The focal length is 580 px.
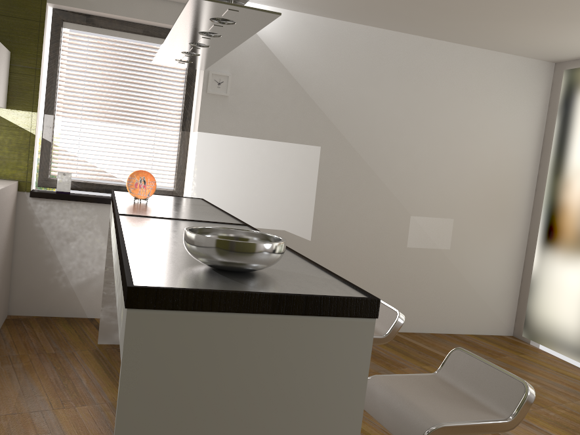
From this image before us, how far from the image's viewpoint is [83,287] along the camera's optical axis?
4.77 meters

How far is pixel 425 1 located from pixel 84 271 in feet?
11.1

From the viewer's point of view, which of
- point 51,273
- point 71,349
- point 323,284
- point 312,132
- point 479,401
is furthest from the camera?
point 312,132

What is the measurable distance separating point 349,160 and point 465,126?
1.22 metres

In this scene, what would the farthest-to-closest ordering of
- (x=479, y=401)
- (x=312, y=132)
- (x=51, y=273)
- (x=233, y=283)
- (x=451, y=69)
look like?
(x=451, y=69), (x=312, y=132), (x=51, y=273), (x=479, y=401), (x=233, y=283)

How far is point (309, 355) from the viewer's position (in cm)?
153

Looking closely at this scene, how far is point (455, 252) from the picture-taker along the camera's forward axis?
568cm

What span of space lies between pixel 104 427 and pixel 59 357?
1062 millimetres

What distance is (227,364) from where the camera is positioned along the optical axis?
1.46m

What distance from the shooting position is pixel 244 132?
491 cm

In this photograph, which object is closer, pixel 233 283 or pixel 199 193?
pixel 233 283

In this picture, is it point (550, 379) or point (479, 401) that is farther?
point (550, 379)

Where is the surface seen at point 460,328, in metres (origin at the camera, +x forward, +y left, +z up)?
(5.81, -1.68, -1.09)

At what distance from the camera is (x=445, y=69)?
17.8ft

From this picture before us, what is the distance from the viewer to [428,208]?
5.53 meters

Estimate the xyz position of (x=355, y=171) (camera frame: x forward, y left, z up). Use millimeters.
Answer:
(5262, -593, 415)

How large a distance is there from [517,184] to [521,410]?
169 inches

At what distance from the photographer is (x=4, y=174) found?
176 inches

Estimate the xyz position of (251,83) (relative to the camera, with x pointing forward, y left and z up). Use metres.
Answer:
(4.87, 0.32, 1.13)

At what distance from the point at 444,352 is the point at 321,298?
394cm

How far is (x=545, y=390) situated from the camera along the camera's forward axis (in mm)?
4480

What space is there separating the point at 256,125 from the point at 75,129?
1512 mm

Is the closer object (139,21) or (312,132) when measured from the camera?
(139,21)
